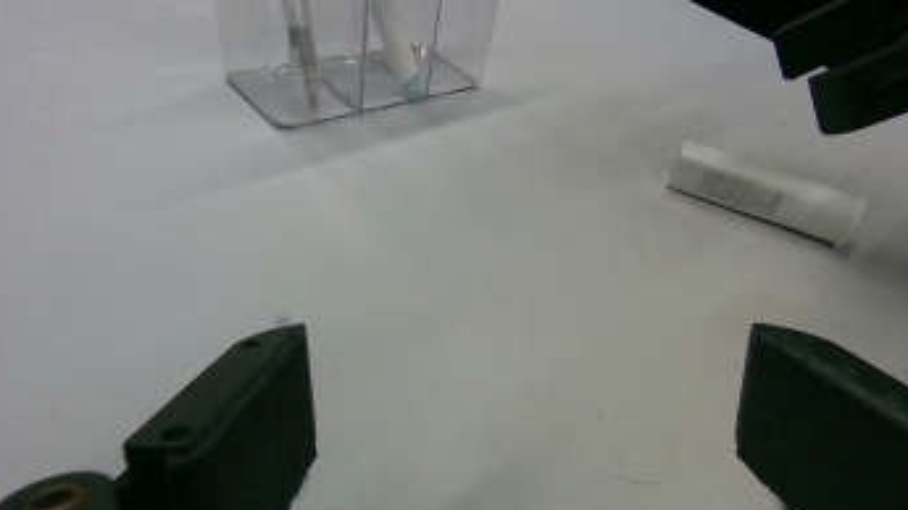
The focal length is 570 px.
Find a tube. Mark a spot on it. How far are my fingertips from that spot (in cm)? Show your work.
Where the fingertips would meet: at (529, 353), depth ≈ 11.4 cm
Tube: at (767, 195), depth ≈ 27.4 cm
Forward = object depth - fingertip depth = 27.4 - 11.4 = 16.0 cm
Right of the fingertips ≈ 12.8 cm
Down from the fingertips ≈ -6.5 cm
Distance = √(forward² + right² + down²) = √(16.0² + 12.8² + (-6.5)²) = 21.5 cm
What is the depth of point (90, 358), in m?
0.161
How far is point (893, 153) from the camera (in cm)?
37.9
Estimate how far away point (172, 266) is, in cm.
19.1
